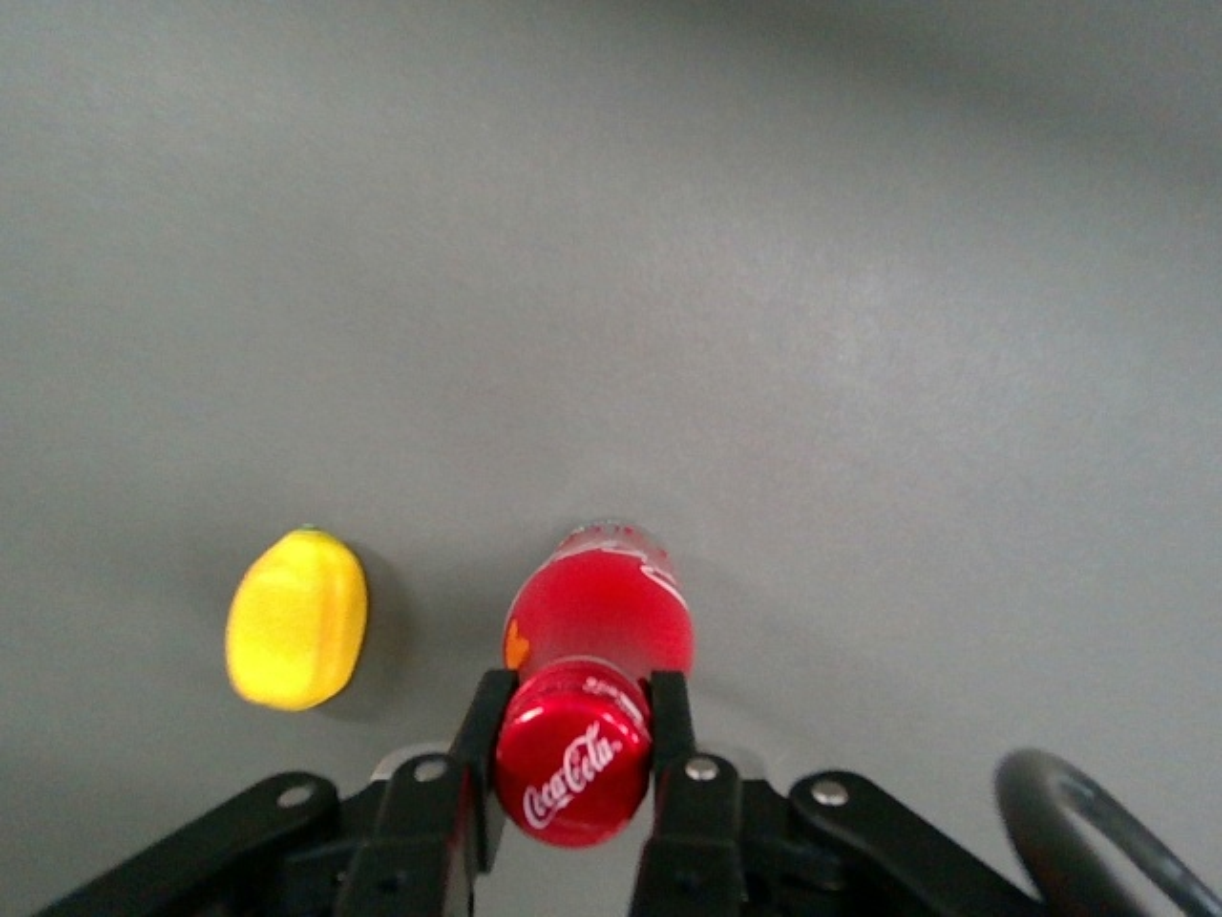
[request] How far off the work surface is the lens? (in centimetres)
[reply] 33.9 cm
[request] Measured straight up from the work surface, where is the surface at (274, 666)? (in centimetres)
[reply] 4.1 cm
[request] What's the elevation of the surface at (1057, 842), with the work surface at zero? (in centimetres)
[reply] 8.2 cm
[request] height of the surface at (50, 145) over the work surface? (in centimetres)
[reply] 0.0 cm
